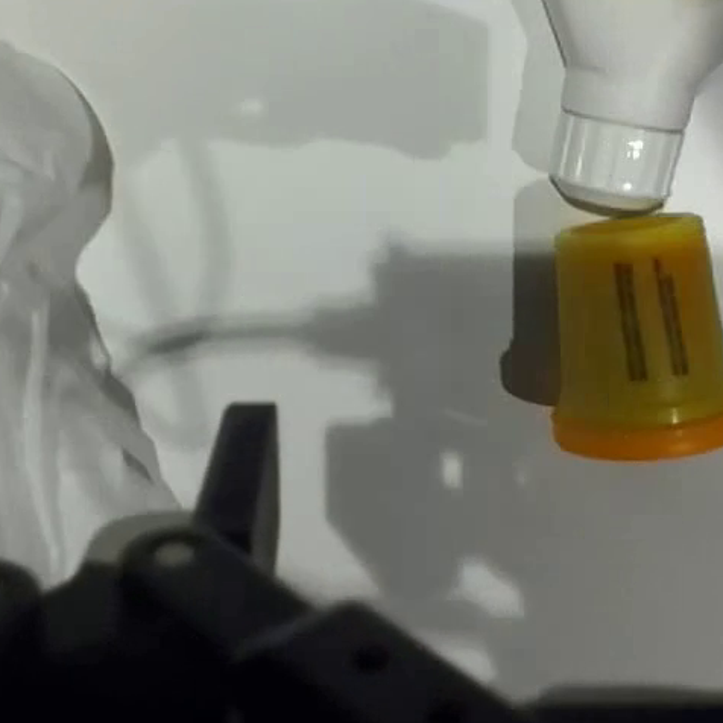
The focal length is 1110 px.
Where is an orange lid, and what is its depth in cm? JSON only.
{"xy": [647, 330], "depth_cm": 27.7}
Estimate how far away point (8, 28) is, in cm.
29.7
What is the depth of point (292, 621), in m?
0.10
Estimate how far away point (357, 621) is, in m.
0.10
